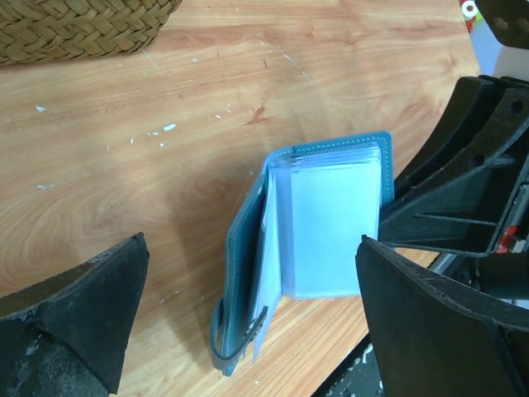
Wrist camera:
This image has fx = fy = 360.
**Robot, how far forward along the gripper's axis is the card holder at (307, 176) from your fingertips? A rough figure will do.**
6cm

**Does the card holder lie left or right of the jaws?**
right

